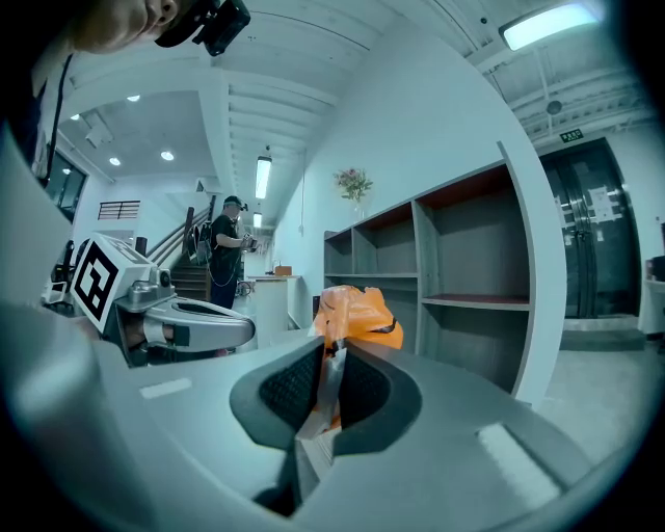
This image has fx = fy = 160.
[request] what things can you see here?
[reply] there's an orange plastic-looking item in the gripper, a shelving unit, some flowers, a person, a staircase and dark double doors.
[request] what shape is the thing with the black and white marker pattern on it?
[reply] a cube
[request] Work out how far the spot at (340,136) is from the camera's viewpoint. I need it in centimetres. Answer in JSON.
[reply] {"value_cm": 106.1}
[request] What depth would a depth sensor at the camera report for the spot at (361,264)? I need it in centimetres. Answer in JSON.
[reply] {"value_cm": 66.4}
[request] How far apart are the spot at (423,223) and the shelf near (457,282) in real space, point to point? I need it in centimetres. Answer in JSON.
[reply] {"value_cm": 19.9}
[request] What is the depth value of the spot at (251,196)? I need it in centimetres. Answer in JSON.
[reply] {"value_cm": 331.0}
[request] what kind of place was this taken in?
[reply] an indoor room with white walls
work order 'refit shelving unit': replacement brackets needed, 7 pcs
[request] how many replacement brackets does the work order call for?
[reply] 7 pcs
